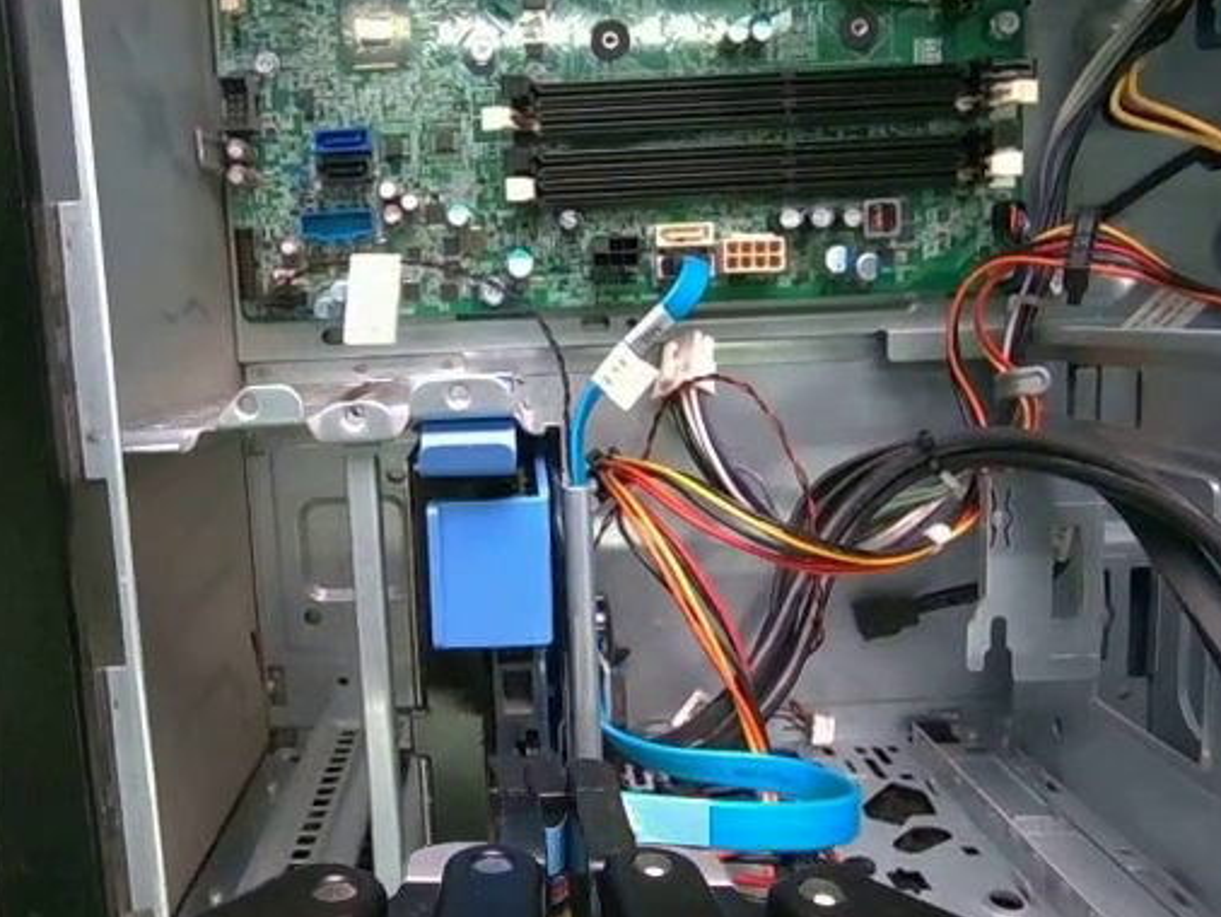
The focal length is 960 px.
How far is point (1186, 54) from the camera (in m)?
0.295
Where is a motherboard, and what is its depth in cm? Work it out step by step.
Pixel: (539, 71)
Opposite edges: (220, 79), (1021, 79)
Apparent size = 1021 − 220 = 801 px
Actual size ≈ 23.5 cm
Depth = focal length × actual size ÷ apparent size = 960 × 23.5 ÷ 801 = 28.2 cm
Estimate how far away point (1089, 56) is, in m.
0.296
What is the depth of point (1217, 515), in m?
0.216
